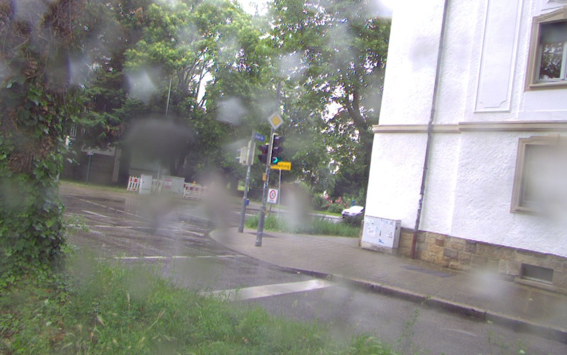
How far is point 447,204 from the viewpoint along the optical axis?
1314 cm

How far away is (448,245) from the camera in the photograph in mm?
12610

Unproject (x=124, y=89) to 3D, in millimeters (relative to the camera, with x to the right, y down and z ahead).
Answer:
(-11840, -6313, 33521)

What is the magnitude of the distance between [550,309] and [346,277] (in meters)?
3.82

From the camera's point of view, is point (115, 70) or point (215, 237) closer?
point (215, 237)

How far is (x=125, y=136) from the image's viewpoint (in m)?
32.6

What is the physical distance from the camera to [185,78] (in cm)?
4803

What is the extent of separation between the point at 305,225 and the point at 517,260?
8.53 metres

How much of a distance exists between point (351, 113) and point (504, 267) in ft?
48.2

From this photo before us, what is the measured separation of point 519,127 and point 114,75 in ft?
101

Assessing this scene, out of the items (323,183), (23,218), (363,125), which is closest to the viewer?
(23,218)

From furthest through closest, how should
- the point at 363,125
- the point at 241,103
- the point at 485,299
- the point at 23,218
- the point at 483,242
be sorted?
the point at 241,103 > the point at 363,125 > the point at 483,242 > the point at 485,299 > the point at 23,218

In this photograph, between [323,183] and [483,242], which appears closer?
[483,242]

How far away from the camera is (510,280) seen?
11.4m

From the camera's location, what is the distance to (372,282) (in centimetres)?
928

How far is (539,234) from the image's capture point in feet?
36.9

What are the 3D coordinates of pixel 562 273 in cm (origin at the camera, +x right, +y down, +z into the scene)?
(641, 213, 1071)

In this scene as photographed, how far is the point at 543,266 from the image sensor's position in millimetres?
10976

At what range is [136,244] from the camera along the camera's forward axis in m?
9.90

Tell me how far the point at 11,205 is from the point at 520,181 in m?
11.3

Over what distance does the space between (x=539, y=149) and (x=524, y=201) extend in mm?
1301

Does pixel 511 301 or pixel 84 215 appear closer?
pixel 511 301

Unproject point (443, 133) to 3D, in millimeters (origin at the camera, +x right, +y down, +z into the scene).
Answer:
(4648, -1232, 13463)
